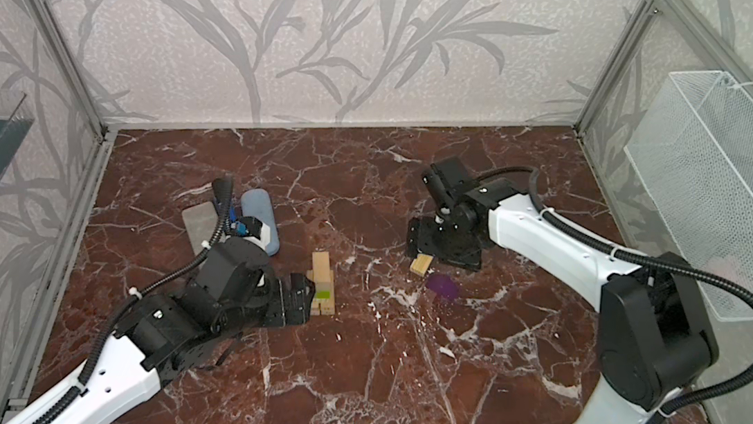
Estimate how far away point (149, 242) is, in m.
1.039
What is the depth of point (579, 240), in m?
0.555
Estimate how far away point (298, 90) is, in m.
1.203
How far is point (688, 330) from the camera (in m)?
0.487
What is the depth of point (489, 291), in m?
0.966
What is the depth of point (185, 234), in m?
1.025
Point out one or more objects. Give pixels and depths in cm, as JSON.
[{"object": "purple block", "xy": [443, 285], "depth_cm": 95.5}]
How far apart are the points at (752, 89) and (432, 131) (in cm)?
60.6
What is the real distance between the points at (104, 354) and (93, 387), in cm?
3.3
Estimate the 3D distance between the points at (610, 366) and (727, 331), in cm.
52.9
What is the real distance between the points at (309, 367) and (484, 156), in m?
0.633
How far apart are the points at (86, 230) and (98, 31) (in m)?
0.418
